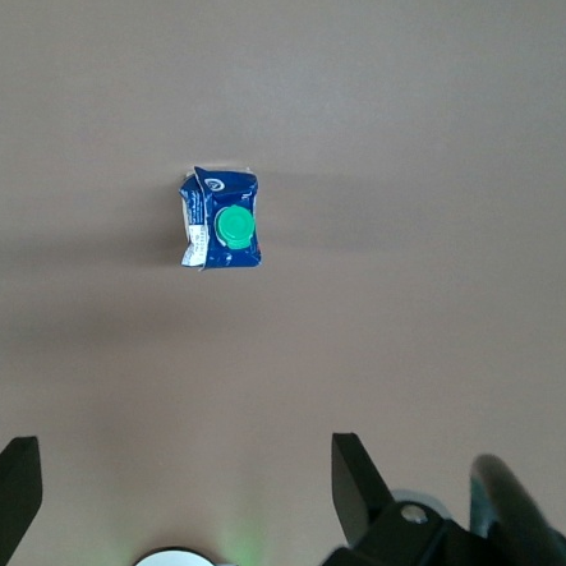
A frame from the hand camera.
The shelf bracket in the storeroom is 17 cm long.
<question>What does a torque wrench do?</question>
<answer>It tightens a fastener to a chosen torque.</answer>
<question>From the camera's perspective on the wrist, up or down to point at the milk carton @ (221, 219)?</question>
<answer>Go up.</answer>
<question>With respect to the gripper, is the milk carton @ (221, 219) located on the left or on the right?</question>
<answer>Confirmed: right.</answer>
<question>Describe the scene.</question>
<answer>A small blue carton with a green cap sits on a plain, greyish-beige surface. Dark gripper parts show along the bottom edge, along with part of a white round shape.</answer>
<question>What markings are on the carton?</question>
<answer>It has white printing on blue, with a pale printed panel on one side.</answer>
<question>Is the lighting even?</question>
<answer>No, the surface has soft shadows and some brighter patches.</answer>
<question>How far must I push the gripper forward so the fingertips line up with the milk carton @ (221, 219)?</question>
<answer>24.2cm in the pointing direction.</answer>
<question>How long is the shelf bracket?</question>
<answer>17 cm</answer>
